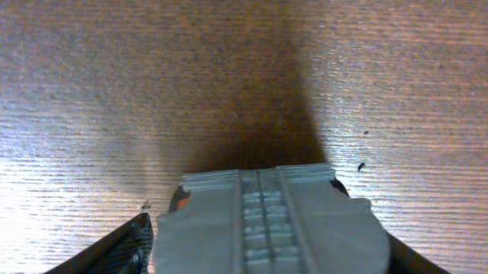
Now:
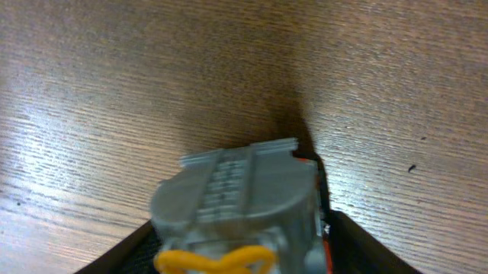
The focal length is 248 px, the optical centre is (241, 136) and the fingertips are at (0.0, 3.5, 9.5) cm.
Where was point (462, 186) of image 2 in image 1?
[416, 176]
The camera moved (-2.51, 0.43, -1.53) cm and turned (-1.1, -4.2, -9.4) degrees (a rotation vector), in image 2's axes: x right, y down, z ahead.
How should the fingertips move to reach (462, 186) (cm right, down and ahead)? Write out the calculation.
In image 1: (416, 176)
Lens distortion: small
Without the rotation = (416, 176) rotated by (1.1, 4.2, 9.4) degrees = (435, 204)
Disparity in x = 435 - 462 = -27 px
Pixels from centre = 435 - 241 = 194 px
Depth = (focal length * move right - pixels from centre * move ahead) / disparity = (248 * (-2.51) - 194 * (-1.53)) / (-27) = (-622.48 - (-296.82)) / (-27) = -325.66 / (-27) = 12.1 cm
Right of the camera = (x - centre x) * depth / focal length = (462 - 241) * 12.1 / 248 = 10.8 cm
Down from the camera = (y - centre y) * depth / focal length = (186 - 136) * 12.1 / 248 = 2.4 cm
From the fingertips = (right, down, depth) - fingertips = (10.8, 2.4, 12.1) - (0.0, 3.5, 9.5) = (10.8, -1.1, 2.6) cm
Between the fingers? no
